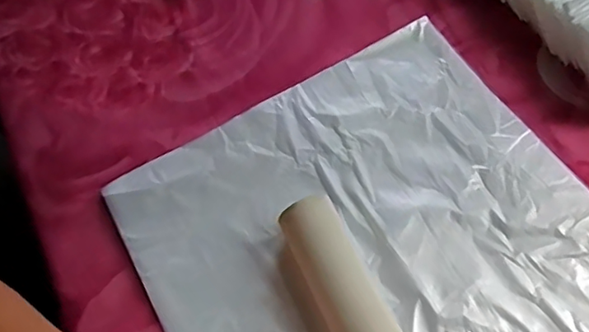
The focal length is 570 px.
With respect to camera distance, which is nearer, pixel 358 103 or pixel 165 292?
pixel 165 292

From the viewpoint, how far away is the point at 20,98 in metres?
0.495

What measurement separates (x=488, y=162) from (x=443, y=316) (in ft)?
0.410

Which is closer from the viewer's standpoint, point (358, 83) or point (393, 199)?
point (393, 199)

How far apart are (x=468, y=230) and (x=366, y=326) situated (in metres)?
0.104

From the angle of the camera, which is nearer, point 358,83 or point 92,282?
point 92,282

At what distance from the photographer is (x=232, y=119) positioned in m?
0.464

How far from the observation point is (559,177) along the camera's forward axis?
416 millimetres

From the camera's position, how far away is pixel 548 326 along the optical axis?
0.374 metres

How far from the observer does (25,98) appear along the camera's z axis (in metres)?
0.495

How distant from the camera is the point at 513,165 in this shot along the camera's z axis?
1.400ft

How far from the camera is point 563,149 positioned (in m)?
0.437

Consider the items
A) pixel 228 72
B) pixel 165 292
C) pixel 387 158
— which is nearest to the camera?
pixel 165 292

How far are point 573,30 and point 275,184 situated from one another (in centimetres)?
26.4

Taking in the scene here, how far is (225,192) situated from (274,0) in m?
0.203

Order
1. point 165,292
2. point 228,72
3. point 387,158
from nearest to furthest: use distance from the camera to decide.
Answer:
point 165,292
point 387,158
point 228,72

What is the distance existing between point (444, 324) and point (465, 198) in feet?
0.307

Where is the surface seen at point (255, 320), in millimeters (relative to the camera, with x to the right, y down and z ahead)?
(-26, 103, 387)

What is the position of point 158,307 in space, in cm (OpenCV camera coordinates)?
(-9.3, 9.6, 39.5)

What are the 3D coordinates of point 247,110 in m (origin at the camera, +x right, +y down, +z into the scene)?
(-0.038, -0.045, 0.467)

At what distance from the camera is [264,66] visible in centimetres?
49.7

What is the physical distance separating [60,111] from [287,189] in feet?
0.685

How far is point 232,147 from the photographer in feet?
1.487
